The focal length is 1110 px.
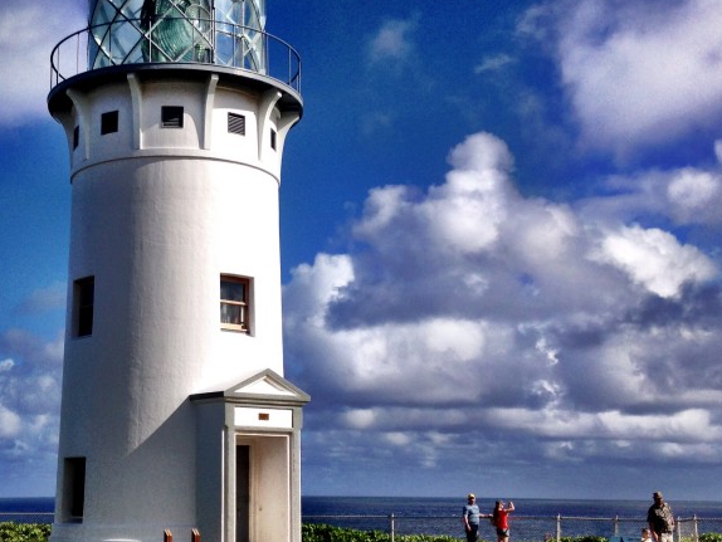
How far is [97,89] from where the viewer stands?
21841 millimetres

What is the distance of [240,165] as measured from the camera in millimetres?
21900

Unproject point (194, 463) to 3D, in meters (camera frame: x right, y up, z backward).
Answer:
(-3.06, -3.53, -20.11)

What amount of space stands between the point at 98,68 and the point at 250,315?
5.73 m

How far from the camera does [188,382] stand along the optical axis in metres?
20.4

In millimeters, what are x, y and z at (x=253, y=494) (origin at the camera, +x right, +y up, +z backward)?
(-2118, -4402, -21638)

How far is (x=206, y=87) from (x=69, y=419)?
7019 millimetres

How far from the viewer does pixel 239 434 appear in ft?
69.2

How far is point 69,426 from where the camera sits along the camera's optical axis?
21.2 meters

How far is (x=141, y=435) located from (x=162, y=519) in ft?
5.21

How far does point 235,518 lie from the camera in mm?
20236

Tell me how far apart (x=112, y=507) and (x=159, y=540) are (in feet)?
3.78

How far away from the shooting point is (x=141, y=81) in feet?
69.7

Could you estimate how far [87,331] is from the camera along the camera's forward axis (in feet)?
70.8

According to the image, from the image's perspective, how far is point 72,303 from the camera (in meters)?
21.9

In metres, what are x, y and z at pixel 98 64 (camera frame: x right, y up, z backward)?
(-5.31, 4.19, -22.13)

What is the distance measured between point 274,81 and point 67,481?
8904mm

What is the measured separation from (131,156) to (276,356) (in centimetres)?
491
